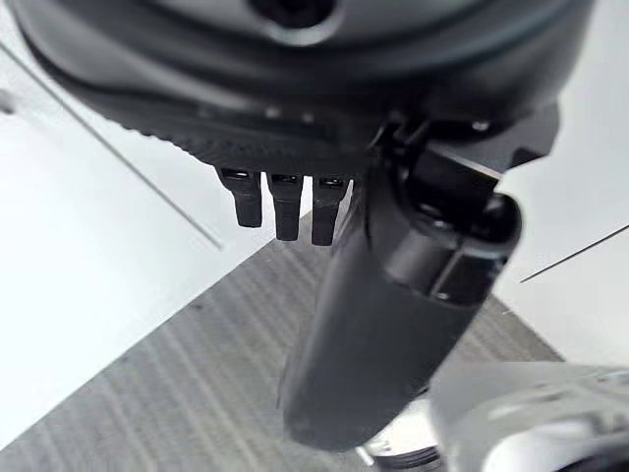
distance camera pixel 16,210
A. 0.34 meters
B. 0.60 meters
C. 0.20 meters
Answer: A
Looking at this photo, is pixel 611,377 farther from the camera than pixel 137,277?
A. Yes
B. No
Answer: B
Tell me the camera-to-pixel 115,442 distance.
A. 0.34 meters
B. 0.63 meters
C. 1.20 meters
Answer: B
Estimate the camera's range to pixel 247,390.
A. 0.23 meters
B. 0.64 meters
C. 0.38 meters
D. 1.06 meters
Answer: B
